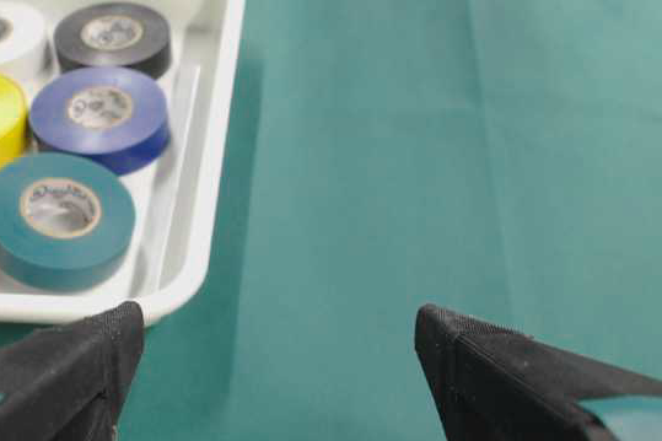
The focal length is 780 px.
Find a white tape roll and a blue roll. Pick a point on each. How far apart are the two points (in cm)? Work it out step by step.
White tape roll: at (0, 37), depth ≈ 47.1 cm
Blue roll: at (103, 116), depth ≈ 44.8 cm
Offset across the image ≈ 8.5 cm
Depth offset = 47.1 − 44.8 = 2.3 cm
Distance = √(offset across the image² + depth offset²) = √(8.5² + 2.3²) = 8.8 cm
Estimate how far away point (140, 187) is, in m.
0.418
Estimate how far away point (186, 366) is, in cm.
34.6
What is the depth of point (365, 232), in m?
0.400
